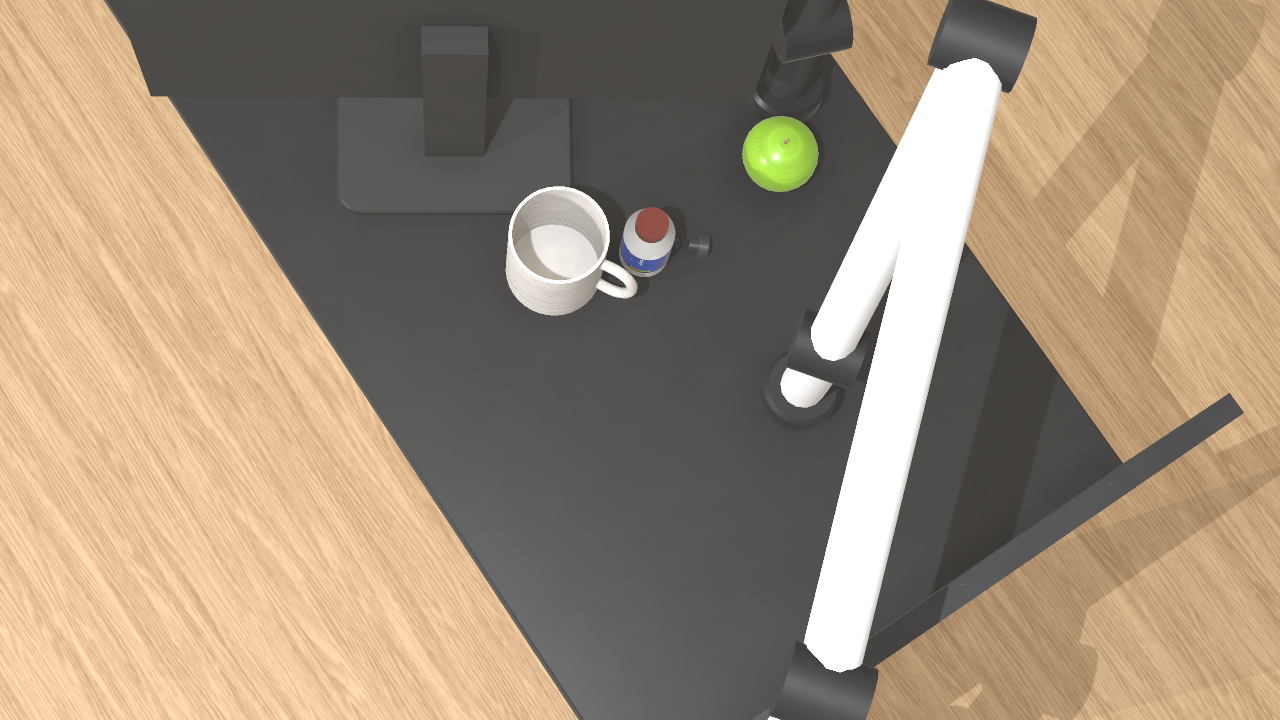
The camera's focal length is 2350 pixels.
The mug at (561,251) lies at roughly 219 centimetres from the camera.
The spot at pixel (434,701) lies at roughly 293 centimetres from the camera.
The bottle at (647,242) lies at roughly 211 centimetres from the camera.
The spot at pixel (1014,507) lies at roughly 217 centimetres from the camera.
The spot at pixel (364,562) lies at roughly 296 centimetres from the camera.
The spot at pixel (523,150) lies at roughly 220 centimetres from the camera.
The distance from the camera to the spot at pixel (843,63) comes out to 316 centimetres.
